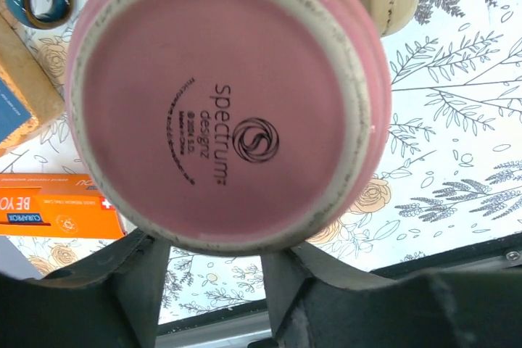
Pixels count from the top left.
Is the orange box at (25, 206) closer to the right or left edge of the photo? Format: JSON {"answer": "left"}
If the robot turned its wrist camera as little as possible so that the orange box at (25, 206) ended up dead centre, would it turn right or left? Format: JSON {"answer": "left"}
